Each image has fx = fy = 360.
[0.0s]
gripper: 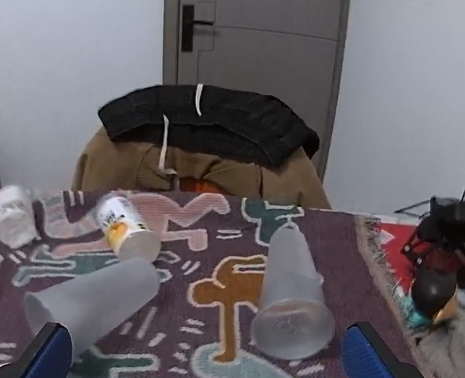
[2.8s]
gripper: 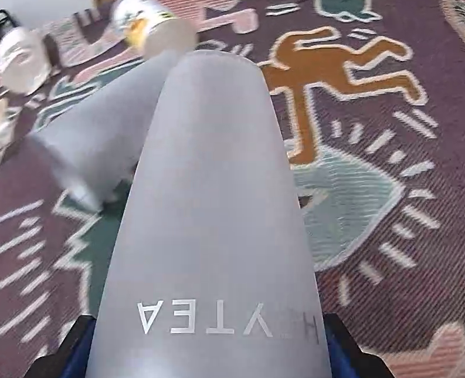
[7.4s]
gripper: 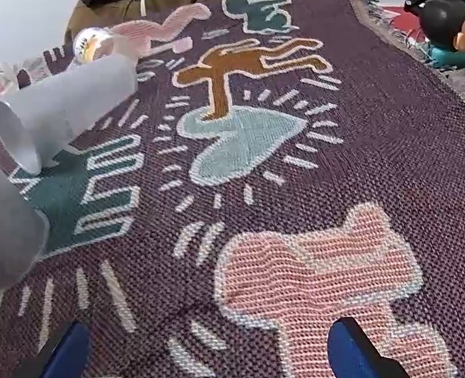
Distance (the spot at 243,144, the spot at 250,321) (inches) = 5.9
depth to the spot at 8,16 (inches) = 57.8
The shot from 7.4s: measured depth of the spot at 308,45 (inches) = 16.4
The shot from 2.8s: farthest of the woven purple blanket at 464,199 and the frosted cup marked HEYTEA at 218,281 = woven purple blanket
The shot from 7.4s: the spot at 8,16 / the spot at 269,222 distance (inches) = 76.9
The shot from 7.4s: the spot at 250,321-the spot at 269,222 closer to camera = spot at 250,321
